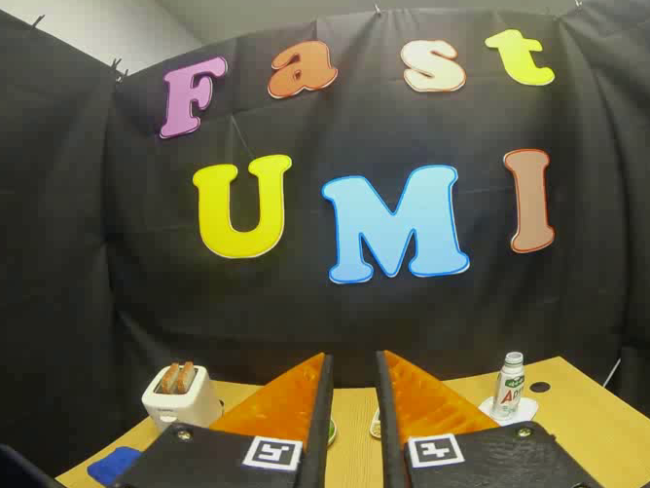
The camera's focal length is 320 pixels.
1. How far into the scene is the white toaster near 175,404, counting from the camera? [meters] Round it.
0.51 m.
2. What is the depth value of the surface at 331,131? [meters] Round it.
0.89 m.
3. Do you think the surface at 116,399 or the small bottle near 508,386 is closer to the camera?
The small bottle near 508,386.
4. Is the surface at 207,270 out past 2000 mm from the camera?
No.
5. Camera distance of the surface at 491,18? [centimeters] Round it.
81 cm.
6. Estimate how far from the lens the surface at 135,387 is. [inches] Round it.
39 in.
